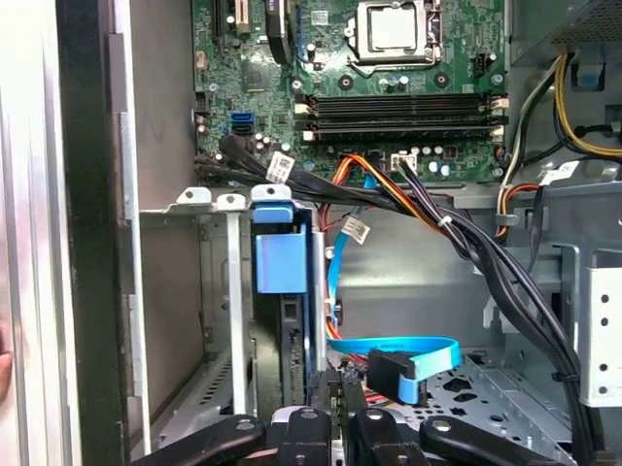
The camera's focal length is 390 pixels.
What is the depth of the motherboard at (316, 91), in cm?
30.4
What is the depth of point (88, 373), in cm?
15.7
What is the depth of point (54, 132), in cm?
32.9
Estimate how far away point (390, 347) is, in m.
0.209
